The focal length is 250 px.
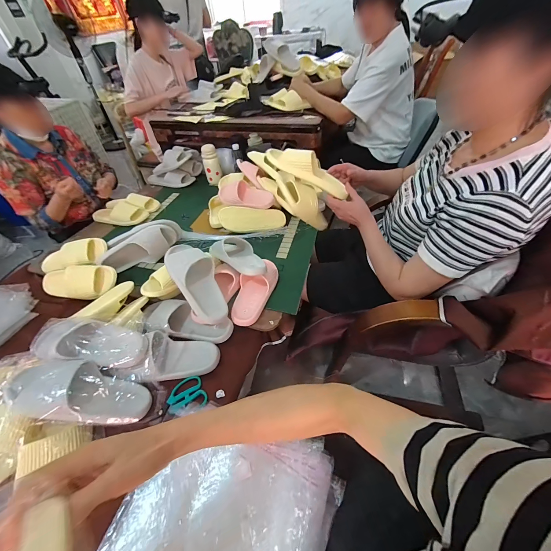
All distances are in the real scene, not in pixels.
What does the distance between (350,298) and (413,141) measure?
104.0 cm

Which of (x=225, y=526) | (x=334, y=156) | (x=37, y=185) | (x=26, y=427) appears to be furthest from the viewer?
(x=334, y=156)

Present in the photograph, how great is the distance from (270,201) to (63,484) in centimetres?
97.4

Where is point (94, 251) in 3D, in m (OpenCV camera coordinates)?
(-0.641, -0.087, 0.898)

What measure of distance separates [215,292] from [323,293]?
1.238 feet

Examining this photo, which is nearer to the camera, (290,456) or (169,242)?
(290,456)

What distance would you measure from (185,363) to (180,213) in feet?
2.670

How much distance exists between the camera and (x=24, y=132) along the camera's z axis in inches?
42.36

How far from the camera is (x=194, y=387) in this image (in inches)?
24.74

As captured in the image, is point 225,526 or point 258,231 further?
point 258,231

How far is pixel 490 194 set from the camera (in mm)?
470

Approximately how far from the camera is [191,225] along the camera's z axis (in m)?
1.142

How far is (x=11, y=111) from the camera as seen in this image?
40.09 inches

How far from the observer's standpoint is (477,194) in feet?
1.600

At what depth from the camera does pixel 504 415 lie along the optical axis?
3.327 feet

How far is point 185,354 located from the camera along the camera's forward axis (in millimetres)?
666

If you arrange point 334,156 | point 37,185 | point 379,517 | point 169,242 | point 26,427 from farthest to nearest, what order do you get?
point 334,156, point 37,185, point 169,242, point 26,427, point 379,517

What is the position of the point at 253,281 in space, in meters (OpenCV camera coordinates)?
(-0.074, 0.021, 0.842)

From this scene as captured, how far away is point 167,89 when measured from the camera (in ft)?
5.760

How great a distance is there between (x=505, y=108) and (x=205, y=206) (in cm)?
108.9

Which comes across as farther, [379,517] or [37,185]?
[37,185]

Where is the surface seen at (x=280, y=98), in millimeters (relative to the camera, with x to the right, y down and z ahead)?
(27, -945, 1351)

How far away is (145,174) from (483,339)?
2430 mm
